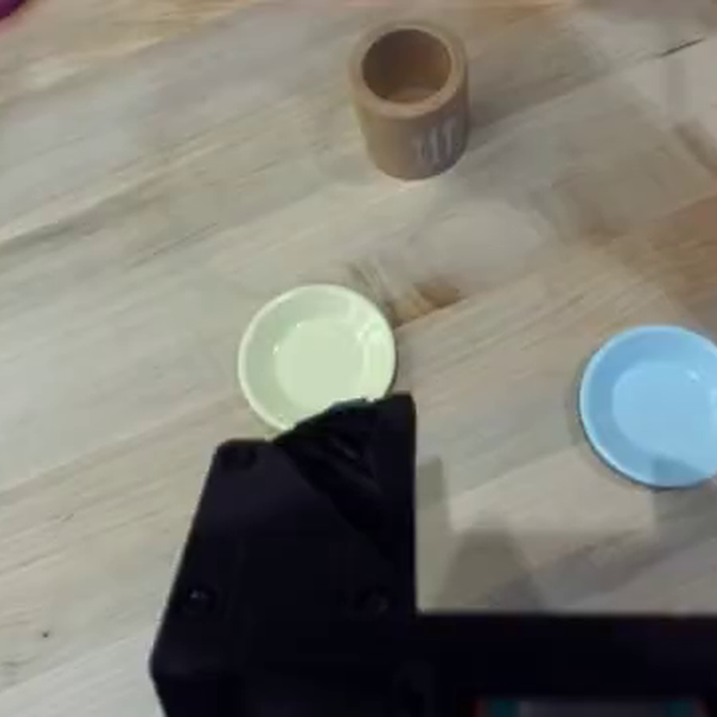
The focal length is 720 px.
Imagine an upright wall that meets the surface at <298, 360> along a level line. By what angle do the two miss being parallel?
~89 degrees
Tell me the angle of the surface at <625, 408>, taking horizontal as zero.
~2 degrees
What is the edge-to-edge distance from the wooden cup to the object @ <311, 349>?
~2.7 in
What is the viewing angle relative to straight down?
~19 degrees
